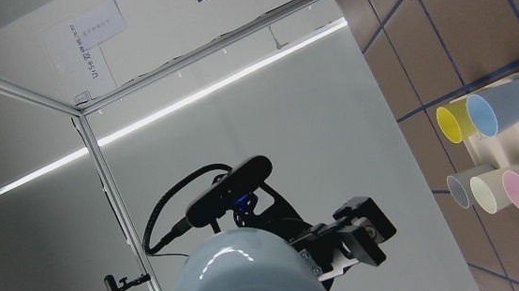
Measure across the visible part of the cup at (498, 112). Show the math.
Physical span ≈ 7.0 cm
Endpoints: (490, 88), (504, 129)
Span in the image = √((504 − 490)² + (129 − 88)²) = 43 px
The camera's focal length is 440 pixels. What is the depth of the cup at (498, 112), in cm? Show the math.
Depth = focal length × physical span ÷ span in the image = 440 × 7.0 ÷ 43 = 71.6 cm
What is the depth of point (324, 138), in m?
2.507
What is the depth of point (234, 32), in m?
1.412
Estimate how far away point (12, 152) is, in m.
2.729
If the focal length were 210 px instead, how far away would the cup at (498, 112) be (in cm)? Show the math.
Depth = focal length × physical span ÷ span in the image = 210 × 7.0 ÷ 43 = 34.2 cm
